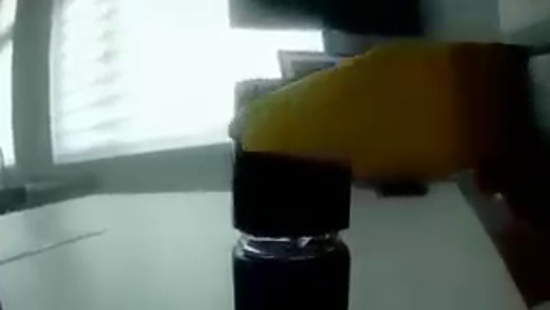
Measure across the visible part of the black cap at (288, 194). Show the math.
True size ~ 2.8 cm
Endpoints: (232, 192), (348, 197)
Size in the image = sqrt((348 - 232)**2 + (197 - 192)**2) = 116 px
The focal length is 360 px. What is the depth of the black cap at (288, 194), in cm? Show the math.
Distance from the camera = focal length * true size / size in the image = 360 * 2.8 / 116 = 8.7 cm
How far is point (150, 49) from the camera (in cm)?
157.7
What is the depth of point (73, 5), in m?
1.799
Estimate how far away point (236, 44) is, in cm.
139.2
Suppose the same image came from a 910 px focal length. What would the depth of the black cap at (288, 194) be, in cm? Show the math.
Distance from the camera = focal length * true size / size in the image = 910 * 2.8 / 116 = 22.0 cm
